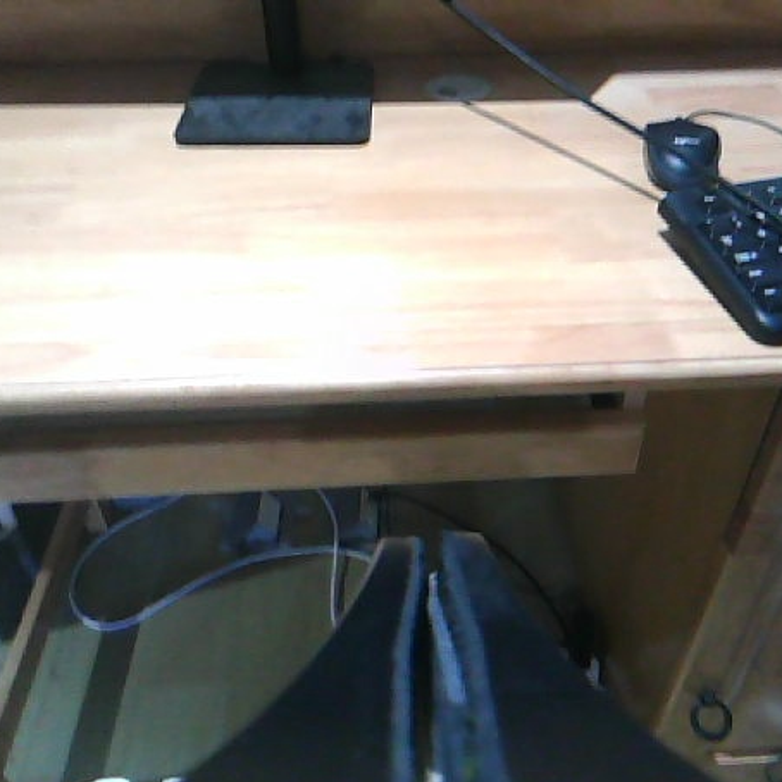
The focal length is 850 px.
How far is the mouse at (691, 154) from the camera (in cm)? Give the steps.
Physical span ≈ 6.1 cm
Endpoints: (645, 154), (719, 154)
Span in pixels = 719 - 645 = 74 px
Depth = focal length × physical span / span in pixels = 850 × 6.1 / 74 = 70.1 cm
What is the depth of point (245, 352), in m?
0.558
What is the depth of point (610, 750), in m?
0.072
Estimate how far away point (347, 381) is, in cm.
54.1
